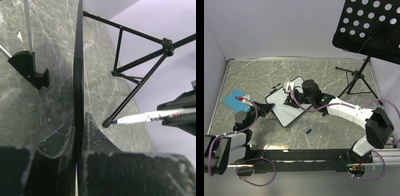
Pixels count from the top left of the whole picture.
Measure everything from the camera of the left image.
* **real distance the board located at 78,61 to the marker located at 160,116:** 11.4cm.
* **the marker located at 160,116 observed depth:** 18.3cm.
* **depth to the surface at 177,1:** 79.1cm.
* **the board located at 78,61/the surface at 118,179 farther from lens:** The board located at 78,61.
* **the surface at 52,148 compared to the surface at 17,112, nearer:** The surface at 52,148.
* **lens-to-surface at 136,134 distance:** 68.0cm.
* **the surface at 173,125 camera distance:** 19.3cm.
